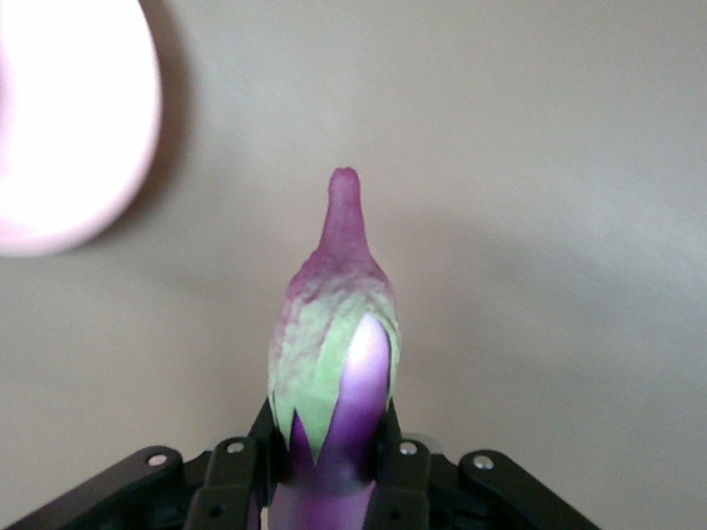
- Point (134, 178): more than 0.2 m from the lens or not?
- Yes.
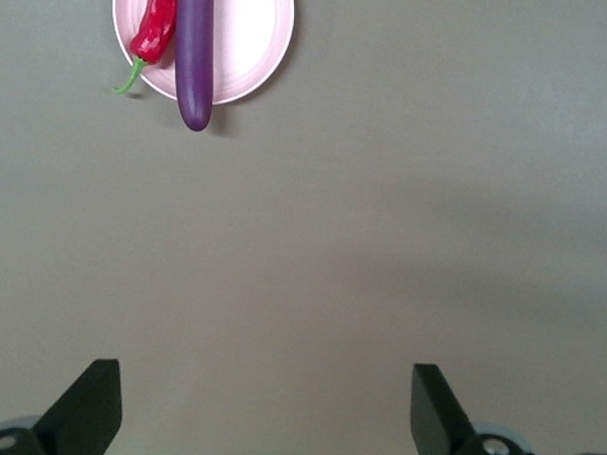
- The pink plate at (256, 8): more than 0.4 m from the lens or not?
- Yes.
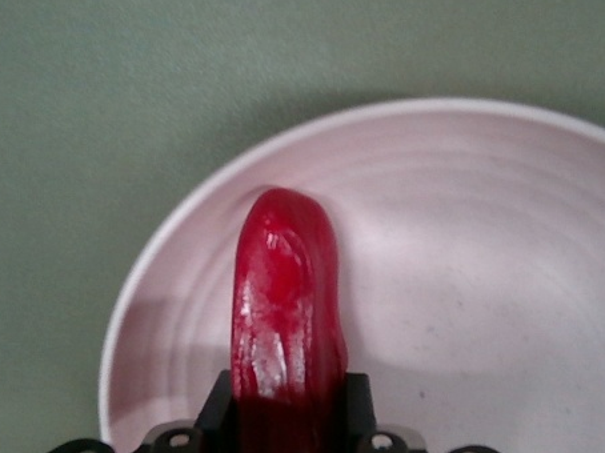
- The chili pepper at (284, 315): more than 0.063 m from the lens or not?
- Yes.
